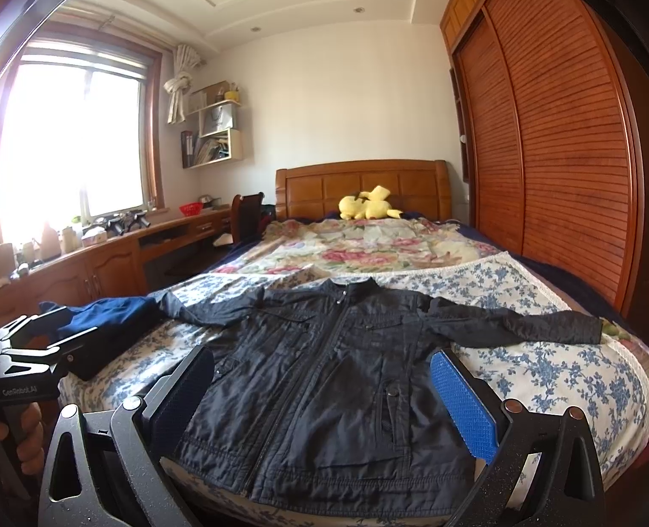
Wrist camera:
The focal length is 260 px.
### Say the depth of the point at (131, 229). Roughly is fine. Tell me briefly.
The distance between the lens and the point at (131, 229) is 1.4m.

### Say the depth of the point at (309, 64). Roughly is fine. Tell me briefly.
The distance between the lens and the point at (309, 64) is 1.9m.

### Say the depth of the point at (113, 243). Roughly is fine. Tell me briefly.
The distance between the lens and the point at (113, 243) is 1.1m.

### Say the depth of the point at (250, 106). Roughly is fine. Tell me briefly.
The distance between the lens and the point at (250, 106) is 2.1m.

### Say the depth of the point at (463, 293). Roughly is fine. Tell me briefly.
The distance between the lens and the point at (463, 293) is 0.7m.

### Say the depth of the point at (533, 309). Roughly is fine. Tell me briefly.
The distance between the lens and the point at (533, 309) is 0.5m.

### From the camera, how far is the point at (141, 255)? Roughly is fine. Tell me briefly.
Looking through the camera, the point at (141, 255) is about 1.3m away.

